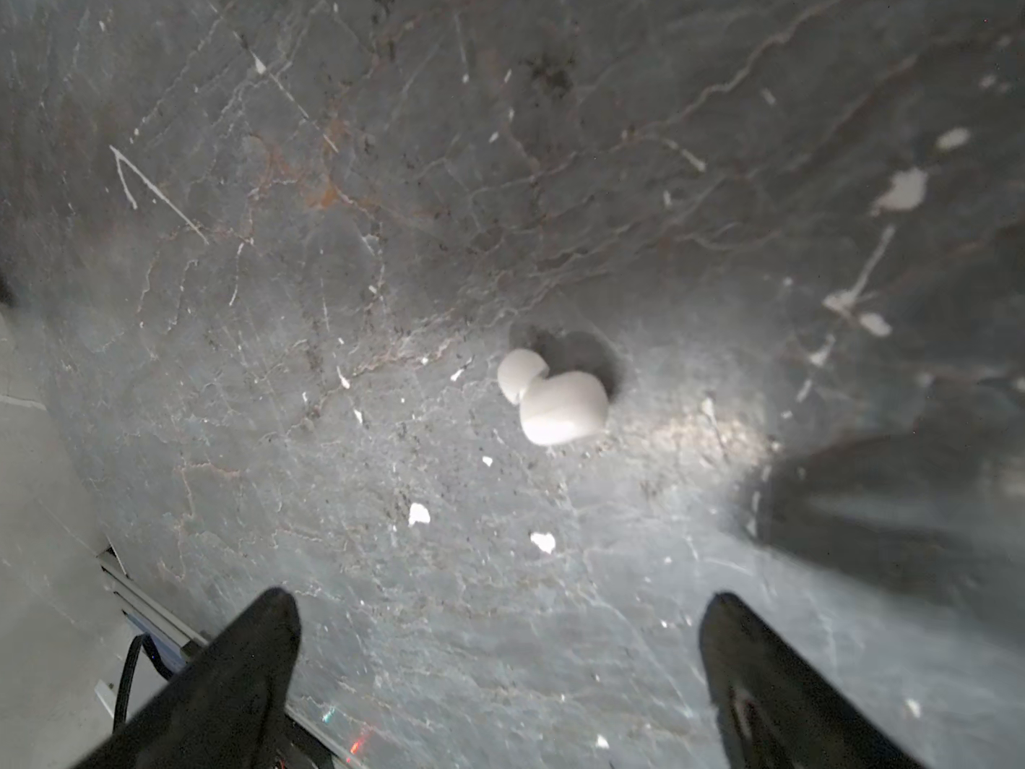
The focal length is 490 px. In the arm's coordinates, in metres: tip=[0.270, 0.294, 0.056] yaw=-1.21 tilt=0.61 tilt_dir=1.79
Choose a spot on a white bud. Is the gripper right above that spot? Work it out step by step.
White bud: pixel (552, 397)
Spot straight below the gripper: (588, 489)
Error right in the image ≈ -0.005 m
Error up in the image ≈ 0.030 m
Image right, in the arm's axes = (cos(yaw), sin(yaw)) = (cos(-1.21), sin(-1.21)) = (0.353, -0.936)
Image up, in the arm's axes = (-sin(yaw), cos(yaw)) = (0.936, 0.353)
Move = error right × image right + error up × image up = -0.005 × (0.353, -0.936) + 0.030 × (0.936, 0.353) = (0.026, 0.015) m
Goal = tip + move = (0.270, 0.294) + (0.026, 0.015) = (0.296, 0.309) m
Distance to move = √(0.026² + 0.015²) = 0.030 m
Lined up (within 0.02 m)? 0.030 ≥ 0.02, so no
